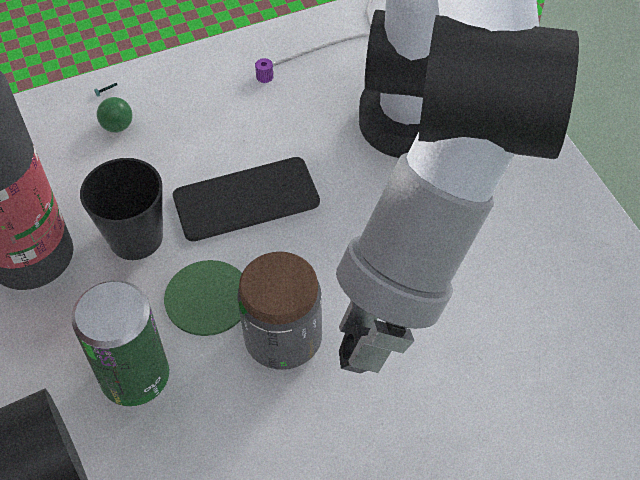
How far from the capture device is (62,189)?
1.011 meters

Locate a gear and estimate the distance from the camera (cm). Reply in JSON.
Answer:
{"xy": [264, 70], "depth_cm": 108.3}

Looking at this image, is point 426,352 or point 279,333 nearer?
point 279,333

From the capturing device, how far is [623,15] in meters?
1.192

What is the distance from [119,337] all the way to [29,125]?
404 millimetres

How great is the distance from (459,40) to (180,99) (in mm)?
560

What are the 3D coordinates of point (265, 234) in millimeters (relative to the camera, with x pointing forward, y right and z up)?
(973, -57, 6)

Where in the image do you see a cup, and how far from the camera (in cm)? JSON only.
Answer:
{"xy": [126, 199], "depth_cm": 96.4}

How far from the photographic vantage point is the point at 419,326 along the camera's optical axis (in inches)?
26.12

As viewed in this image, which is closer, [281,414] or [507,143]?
[507,143]

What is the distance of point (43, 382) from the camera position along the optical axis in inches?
34.57

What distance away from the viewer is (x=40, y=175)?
0.856m

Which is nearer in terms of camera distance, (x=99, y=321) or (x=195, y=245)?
(x=99, y=321)

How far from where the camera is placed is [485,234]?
97.0 centimetres

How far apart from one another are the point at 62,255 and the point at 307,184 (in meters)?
0.266

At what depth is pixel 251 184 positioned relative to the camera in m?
1.001

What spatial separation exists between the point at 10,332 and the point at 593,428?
1.845 ft

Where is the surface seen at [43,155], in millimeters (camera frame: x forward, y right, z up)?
(1039, -310, 95)

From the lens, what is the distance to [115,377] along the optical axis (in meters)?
0.809
